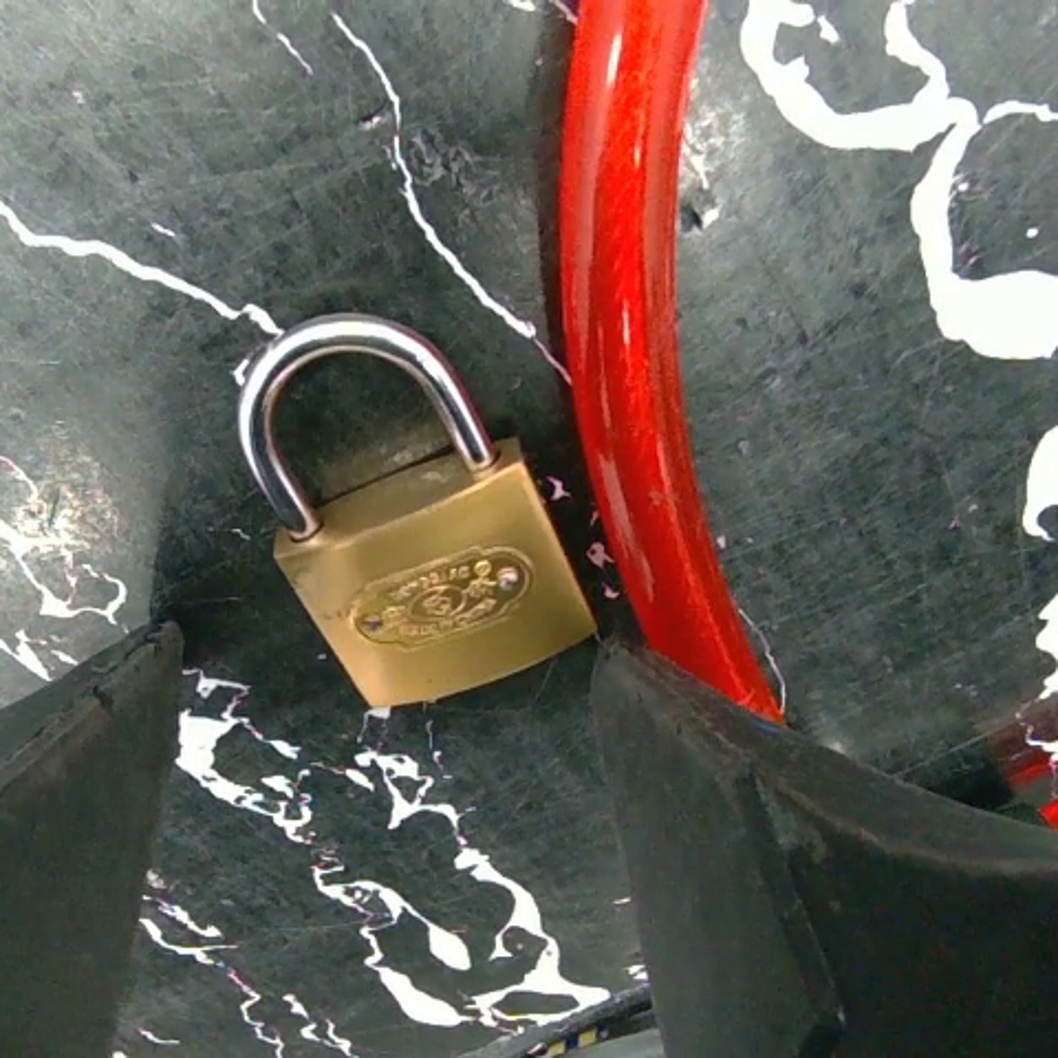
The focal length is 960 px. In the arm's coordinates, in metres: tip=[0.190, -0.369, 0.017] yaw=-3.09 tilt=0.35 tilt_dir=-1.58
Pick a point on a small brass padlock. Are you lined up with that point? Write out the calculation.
Small brass padlock: at (433, 578)
Where the gripper would land: (381, 651)
Offset right in the picture ≈ 0.007 m
Offset up in the picture ≈ 0.019 m
Picture right, in the arm's axes = (cos(yaw), sin(yaw)) = (cos(-3.09), sin(-3.09)) = (-0.999, -0.052)
Picture up, in the arm's axes = (-sin(yaw), cos(yaw)) = (0.052, -0.999)
Move = offset right * picture right + offset up * picture up = 0.007 * (-0.999, -0.052) + 0.019 * (0.052, -0.999) = (-0.006, -0.019) m
Goal = tip + move = (0.190, -0.369) + (-0.006, -0.019) = (0.184, -0.388) m
Distance to move = sqrt((-0.006)^2 + (-0.019)^2) = 0.01992 m
Lined up (within 0.02 m)? 0.01992 < 0.02, so yes
